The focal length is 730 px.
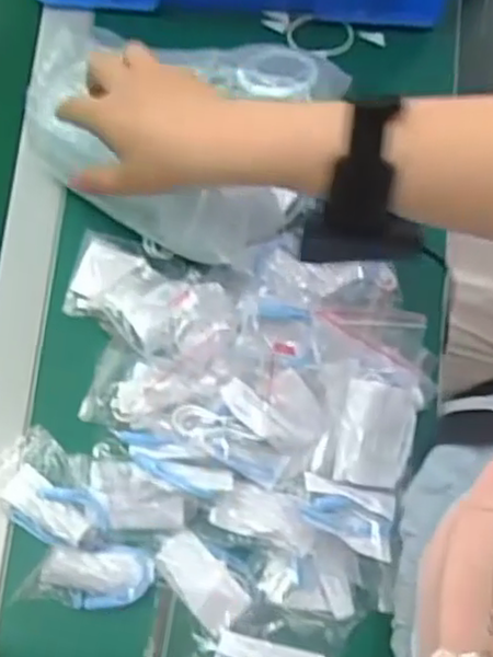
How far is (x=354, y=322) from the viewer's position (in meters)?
0.526

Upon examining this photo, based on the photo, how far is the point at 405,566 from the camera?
0.431m

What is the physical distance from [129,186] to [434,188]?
175 millimetres

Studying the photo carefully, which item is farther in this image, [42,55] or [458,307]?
[458,307]

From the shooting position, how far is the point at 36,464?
507 millimetres

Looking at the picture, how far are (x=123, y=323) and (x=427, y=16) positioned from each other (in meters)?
0.360

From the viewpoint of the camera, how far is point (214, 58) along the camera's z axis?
1.816ft

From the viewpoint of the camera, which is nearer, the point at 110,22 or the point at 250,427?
the point at 250,427

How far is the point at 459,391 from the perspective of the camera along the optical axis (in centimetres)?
126.5

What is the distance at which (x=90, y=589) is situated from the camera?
0.468m

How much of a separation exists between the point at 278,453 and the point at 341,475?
0.045 metres

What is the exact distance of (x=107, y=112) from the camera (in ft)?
1.495

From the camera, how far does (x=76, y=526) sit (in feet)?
1.549

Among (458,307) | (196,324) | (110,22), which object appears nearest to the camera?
(196,324)

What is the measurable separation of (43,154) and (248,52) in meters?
0.160

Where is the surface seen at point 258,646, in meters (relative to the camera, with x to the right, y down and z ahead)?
(0.009, 0.214, 0.468)

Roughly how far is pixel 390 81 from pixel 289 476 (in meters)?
0.356

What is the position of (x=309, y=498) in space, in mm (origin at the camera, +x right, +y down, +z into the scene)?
(42, 117, 494)

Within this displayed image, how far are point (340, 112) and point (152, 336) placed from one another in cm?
19.1

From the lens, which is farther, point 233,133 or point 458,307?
point 458,307

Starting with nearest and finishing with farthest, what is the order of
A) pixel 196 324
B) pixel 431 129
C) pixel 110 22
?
pixel 431 129
pixel 196 324
pixel 110 22

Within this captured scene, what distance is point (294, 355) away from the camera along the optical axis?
0.526m

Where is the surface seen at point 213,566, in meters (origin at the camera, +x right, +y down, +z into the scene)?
(-0.022, 0.163, 0.481)
